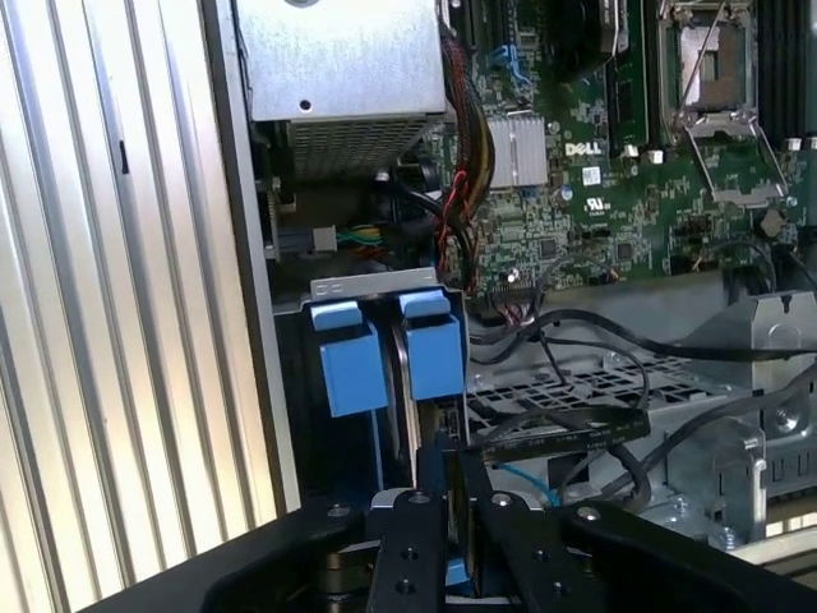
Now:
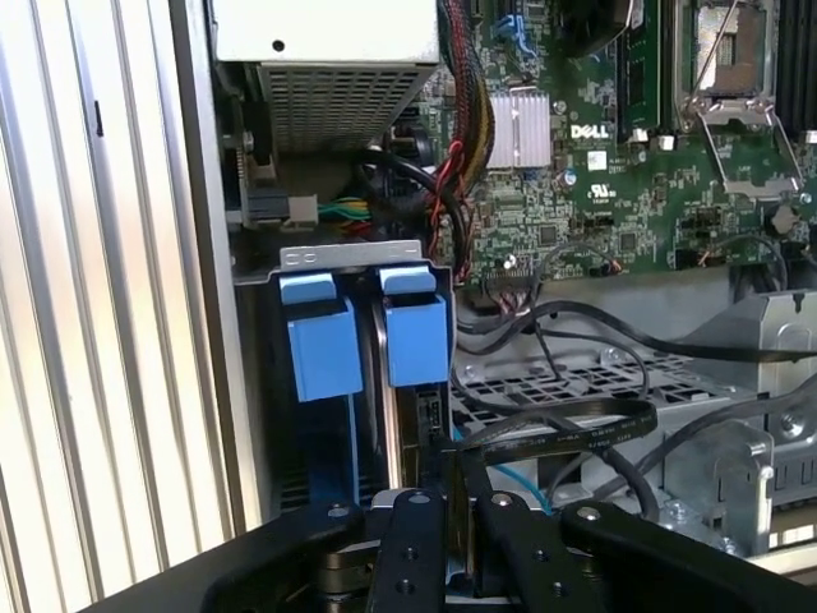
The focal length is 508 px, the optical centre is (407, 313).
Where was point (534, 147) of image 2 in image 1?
[531, 166]
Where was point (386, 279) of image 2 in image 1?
[405, 304]
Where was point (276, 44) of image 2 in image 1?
[303, 103]
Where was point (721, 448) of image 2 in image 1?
[719, 444]
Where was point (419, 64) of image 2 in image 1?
[428, 114]
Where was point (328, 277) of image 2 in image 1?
[354, 305]
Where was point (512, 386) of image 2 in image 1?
[520, 392]
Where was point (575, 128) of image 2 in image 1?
[569, 146]
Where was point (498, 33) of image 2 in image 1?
[493, 62]
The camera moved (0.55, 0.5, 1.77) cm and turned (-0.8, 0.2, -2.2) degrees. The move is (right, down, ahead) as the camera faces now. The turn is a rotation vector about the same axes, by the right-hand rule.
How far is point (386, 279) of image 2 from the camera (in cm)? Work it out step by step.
In image 1: (405, 304)
Lens distortion: small
Without the rotation = (405, 304) rotated by (0.8, -0.2, 2.2) degrees = (404, 297)
Parallax in x = 404 - 386 = 18 px
Pixels from centre = 404 - 407 = -3 px
Depth = (focal length · move right - pixels from centre · move ahead) / parallax = (508 · 0.55 - (-3) · 1.77) / 18 = (279.4 - (-5.31)) / 18 = 284.71 / 18 = 15.8 cm
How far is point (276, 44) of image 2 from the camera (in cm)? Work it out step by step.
In image 1: (303, 103)
Lens distortion: small
Without the rotation = (303, 103) rotated by (0.8, -0.2, 2.2) degrees = (309, 91)
Parallax in y = 91 - 44 = 47 px
Pixels from centre = 91 - 313 = -222 px
Depth = (focal length · move down - pixels from centre · move ahead) / parallax = (508 · 0.5 - (-222) · 1.77) / 47 = (254 - (-392.94)) / 47 = 646.94 / 47 = 13.8 cm
